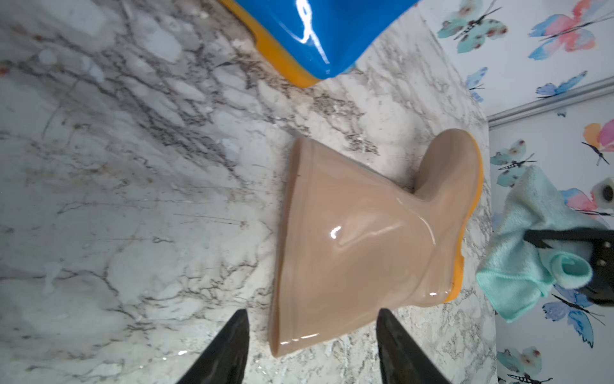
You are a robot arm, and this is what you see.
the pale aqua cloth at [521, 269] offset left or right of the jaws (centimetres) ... right by 26
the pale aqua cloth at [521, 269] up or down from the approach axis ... down
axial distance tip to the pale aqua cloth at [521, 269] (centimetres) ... 14
